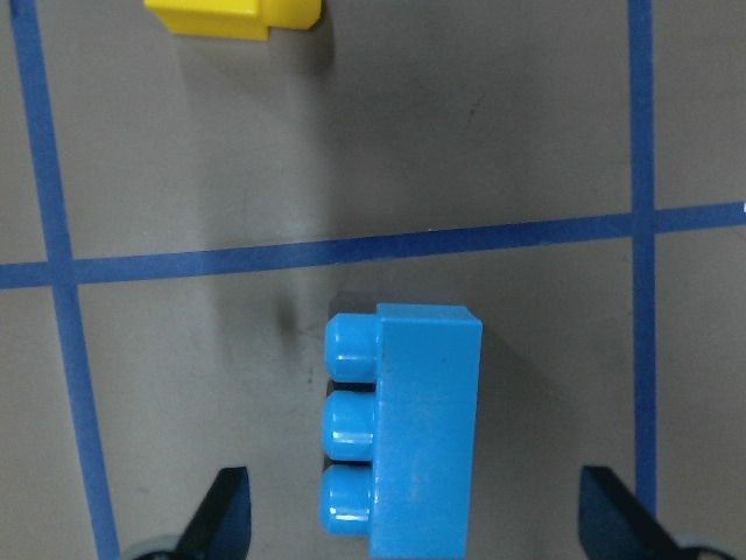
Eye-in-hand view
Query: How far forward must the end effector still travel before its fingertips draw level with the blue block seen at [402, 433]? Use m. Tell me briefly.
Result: 0.036 m forward.
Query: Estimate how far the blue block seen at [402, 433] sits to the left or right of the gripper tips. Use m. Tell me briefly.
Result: Estimate: 0.003 m left.
